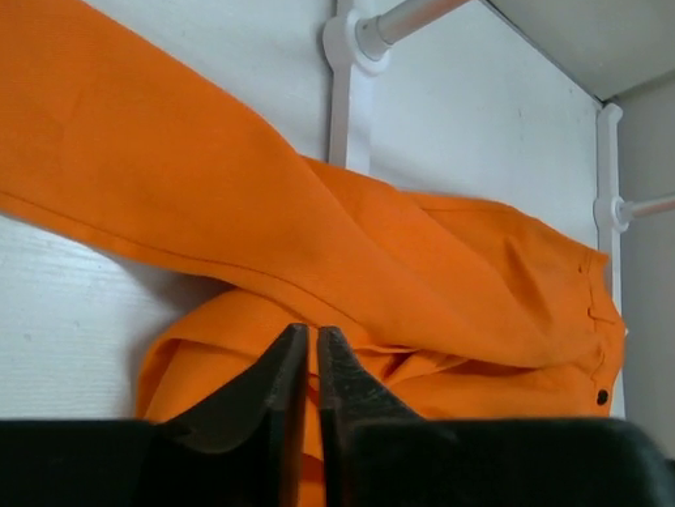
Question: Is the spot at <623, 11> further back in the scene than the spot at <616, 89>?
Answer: nope

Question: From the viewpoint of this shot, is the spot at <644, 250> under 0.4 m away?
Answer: nope

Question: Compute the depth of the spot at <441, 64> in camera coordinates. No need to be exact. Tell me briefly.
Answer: About 0.55 m from the camera.

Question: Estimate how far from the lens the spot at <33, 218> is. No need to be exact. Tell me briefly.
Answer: Maybe 0.27 m.

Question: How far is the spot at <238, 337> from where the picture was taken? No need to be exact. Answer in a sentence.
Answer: It's roughly 0.28 m from the lens.

